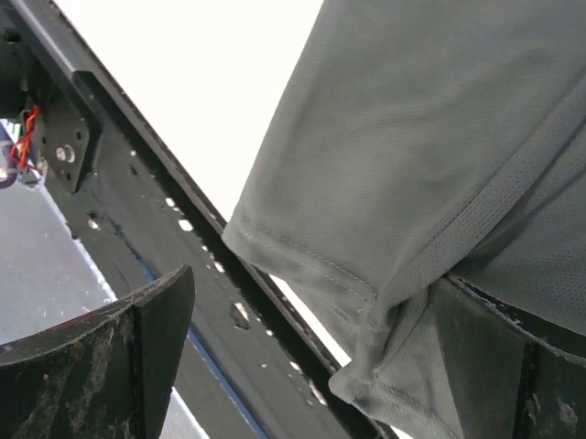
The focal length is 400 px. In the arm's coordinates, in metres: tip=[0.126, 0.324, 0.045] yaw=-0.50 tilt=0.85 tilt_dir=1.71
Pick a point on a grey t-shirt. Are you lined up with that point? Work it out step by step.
Grey t-shirt: pixel (484, 150)
Spot straight below the gripper: (349, 257)
Offset right in the image ~ 0.052 m
Offset up in the image ~ 0.048 m
Image right, in the arm's axes = (cos(yaw), sin(yaw)) = (cos(-0.50), sin(-0.50)) = (0.878, -0.479)
Image up, in the arm's axes = (-sin(yaw), cos(yaw)) = (0.479, 0.878)
Move = offset right * image right + offset up * image up = 0.052 * (0.878, -0.479) + 0.048 * (0.479, 0.878) = (0.069, 0.017) m
Target = tip + move = (0.126, 0.324) + (0.069, 0.017) = (0.195, 0.341) m
Length of the move = sqrt(0.069**2 + 0.017**2) = 0.071 m
Lined up (within 0.02 m)? 0.071 >= 0.02, so no
